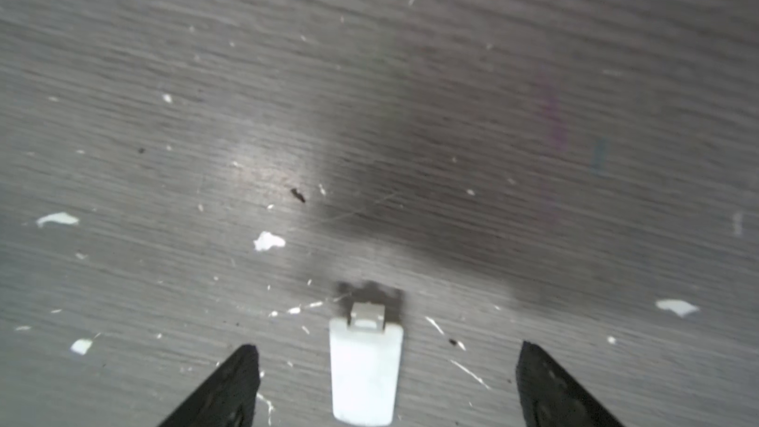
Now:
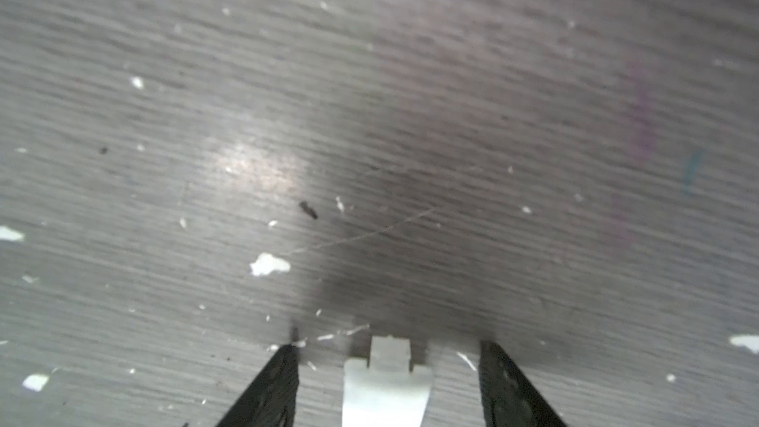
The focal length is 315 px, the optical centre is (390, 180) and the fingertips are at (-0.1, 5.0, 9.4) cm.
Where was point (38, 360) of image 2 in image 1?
[84, 326]
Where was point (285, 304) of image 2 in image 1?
[282, 275]
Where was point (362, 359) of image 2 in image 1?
[344, 321]
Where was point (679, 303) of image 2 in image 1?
[608, 271]
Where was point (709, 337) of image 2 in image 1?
[638, 301]
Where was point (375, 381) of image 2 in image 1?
[356, 342]
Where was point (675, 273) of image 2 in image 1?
[600, 244]
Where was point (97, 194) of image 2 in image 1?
[135, 185]
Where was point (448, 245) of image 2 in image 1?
[410, 222]
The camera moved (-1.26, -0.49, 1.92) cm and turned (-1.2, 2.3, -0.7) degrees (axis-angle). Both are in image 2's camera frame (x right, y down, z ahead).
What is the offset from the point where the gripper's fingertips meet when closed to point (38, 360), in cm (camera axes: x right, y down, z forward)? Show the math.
Match in image 1: (84, 326)
Lens distortion: small
Without the rotation = (84, 326) rotated by (1.2, -2.3, 0.7) degrees = (60, 320)
Disparity in y = 320 - 360 = -40 px
Pixels from centre = 320 - 180 = 140 px
Depth = (focal length * move down - pixels from centre * move ahead) / disparity = (315 * (-0.49) - 140 * 1.92) / (-40) = (-154.35 - 268.8) / (-40) = -423.15 / (-40) = 10.6 cm
Right of the camera: about -11.9 cm
Down from the camera: about 5.7 cm
Offset = (right, down, depth) - fingertips = (-11.9, 5.7, 10.6) - (-0.1, 5.0, 9.4) = (-11.8, 0.7, 1.2) cm
Between the fingers? no
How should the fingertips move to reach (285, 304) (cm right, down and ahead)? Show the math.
Match in image 1: (282, 275)
Lens distortion: small
Without the rotation = (282, 275) rotated by (1.2, -2.3, 0.7) degrees = (267, 268)
Disparity in y = 268 - 304 = -36 px
Pixels from centre = 268 - 180 = 88 px
Depth = (focal length * move down - pixels from centre * move ahead) / disparity = (315 * (-0.49) - 88 * 1.92) / (-36) = (-154.35 - 168.96) / (-36) = -323.31 / (-36) = 9.0 cm
Right of the camera: about -3.0 cm
Down from the camera: about 3.3 cm
Offset = (right, down, depth) - fingertips = (-3.0, 3.3, 9.0) - (-0.1, 5.0, 9.4) = (-2.9, -1.7, -0.4) cm
Between the fingers? maybe
